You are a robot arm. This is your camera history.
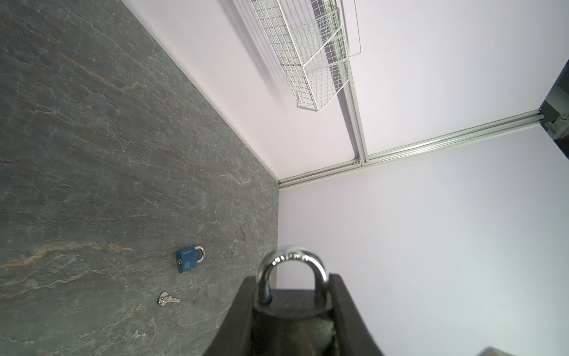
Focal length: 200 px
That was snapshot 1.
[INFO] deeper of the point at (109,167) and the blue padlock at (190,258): The blue padlock at (190,258)
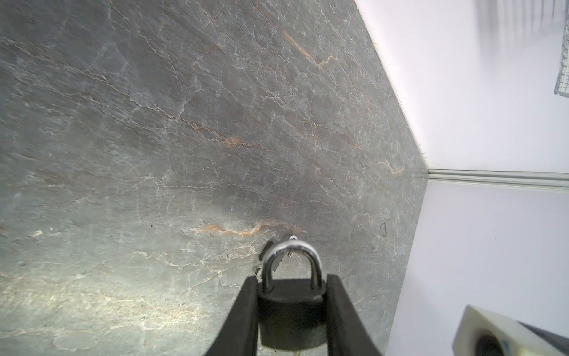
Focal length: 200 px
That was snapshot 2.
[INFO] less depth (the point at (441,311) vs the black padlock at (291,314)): The black padlock at (291,314)
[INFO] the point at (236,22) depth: 0.241 metres
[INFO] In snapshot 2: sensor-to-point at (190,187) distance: 0.219 metres
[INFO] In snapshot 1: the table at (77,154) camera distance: 0.282 metres
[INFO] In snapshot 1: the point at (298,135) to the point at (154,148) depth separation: 0.358 metres
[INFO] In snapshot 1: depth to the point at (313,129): 0.731 metres
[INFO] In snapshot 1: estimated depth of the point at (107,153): 0.317 metres
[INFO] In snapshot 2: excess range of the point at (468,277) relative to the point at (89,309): 0.407 metres
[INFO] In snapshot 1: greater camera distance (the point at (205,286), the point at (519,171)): The point at (519,171)
